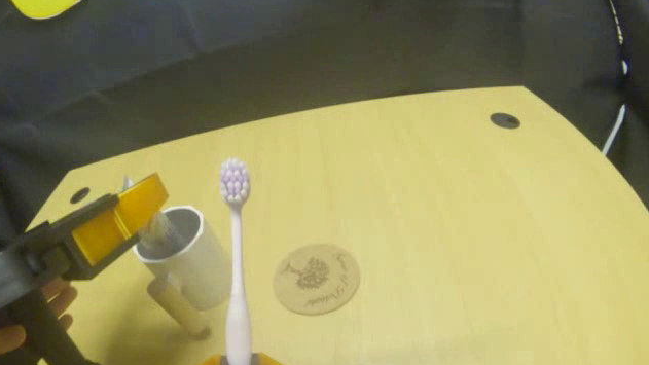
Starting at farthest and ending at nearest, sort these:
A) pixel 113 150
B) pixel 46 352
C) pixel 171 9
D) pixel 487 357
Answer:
pixel 113 150, pixel 171 9, pixel 487 357, pixel 46 352

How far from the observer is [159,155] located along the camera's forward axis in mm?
661

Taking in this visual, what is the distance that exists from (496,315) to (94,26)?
882 mm

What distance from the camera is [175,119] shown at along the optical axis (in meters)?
0.697

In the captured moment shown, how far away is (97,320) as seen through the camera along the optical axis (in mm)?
304

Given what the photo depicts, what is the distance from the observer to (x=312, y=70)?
0.618 m

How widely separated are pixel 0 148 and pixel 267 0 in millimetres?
976

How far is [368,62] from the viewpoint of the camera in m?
0.597

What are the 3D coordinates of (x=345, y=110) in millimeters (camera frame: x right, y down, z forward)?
(46, -163, 654)

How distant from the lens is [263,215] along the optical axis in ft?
1.423

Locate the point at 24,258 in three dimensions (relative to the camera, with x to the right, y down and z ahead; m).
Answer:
(-0.128, 0.035, 0.096)

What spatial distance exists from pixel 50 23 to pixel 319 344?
0.894 meters

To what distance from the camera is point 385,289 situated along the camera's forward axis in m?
0.308

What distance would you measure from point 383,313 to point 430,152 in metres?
0.294

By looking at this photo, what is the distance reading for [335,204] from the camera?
0.429m

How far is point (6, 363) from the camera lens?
0.092 meters

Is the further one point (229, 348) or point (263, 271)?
point (263, 271)

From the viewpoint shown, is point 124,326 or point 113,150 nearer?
point 124,326

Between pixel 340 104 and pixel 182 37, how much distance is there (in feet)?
1.169

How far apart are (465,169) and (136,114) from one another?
69.7cm

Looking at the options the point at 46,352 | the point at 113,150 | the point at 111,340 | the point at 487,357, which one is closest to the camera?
the point at 46,352

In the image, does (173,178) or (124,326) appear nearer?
(124,326)

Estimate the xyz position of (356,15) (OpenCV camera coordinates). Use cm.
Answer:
(7.8, -34.0, 53.2)
